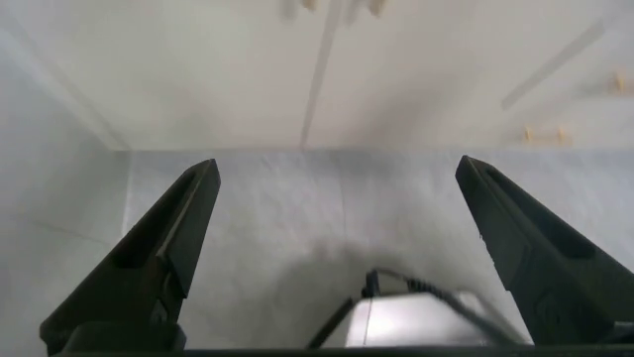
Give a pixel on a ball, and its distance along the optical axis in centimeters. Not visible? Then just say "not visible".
not visible

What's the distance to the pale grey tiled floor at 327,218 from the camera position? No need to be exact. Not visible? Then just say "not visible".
87 centimetres

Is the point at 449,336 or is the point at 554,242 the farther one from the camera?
The point at 449,336

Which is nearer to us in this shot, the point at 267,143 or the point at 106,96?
The point at 106,96

